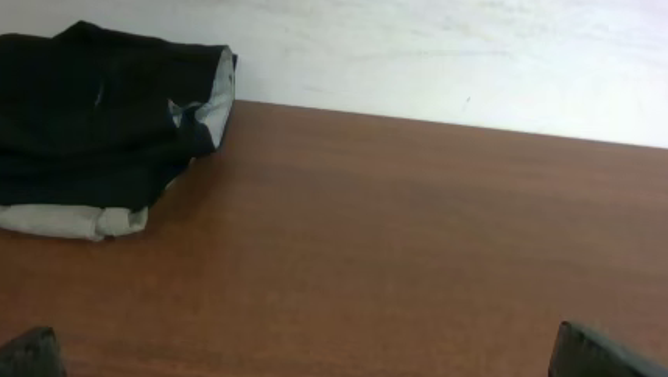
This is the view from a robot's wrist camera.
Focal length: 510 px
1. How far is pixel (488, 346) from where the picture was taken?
approx. 13.1 inches
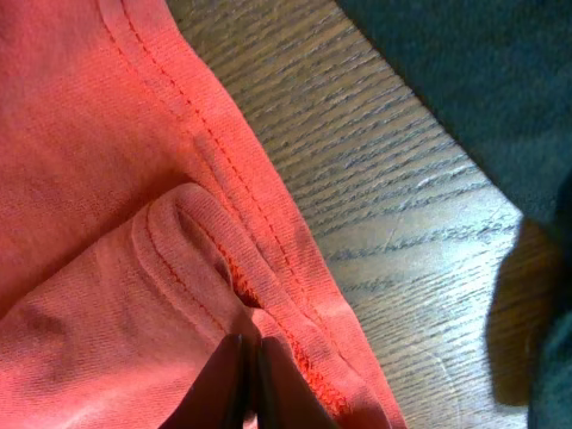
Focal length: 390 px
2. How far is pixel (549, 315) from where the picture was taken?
approx. 4.2 inches
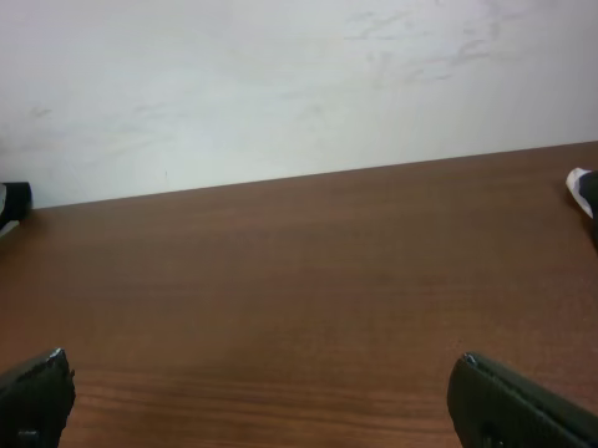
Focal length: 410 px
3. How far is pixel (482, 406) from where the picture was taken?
approx. 3.4 inches
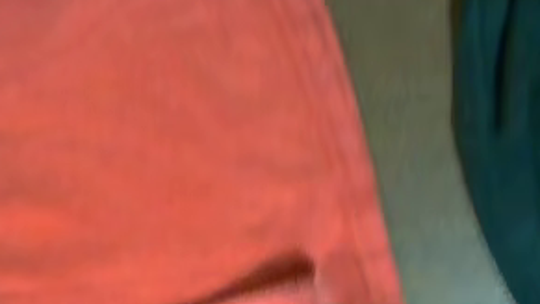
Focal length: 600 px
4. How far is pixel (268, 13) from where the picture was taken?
approx. 10.8 inches
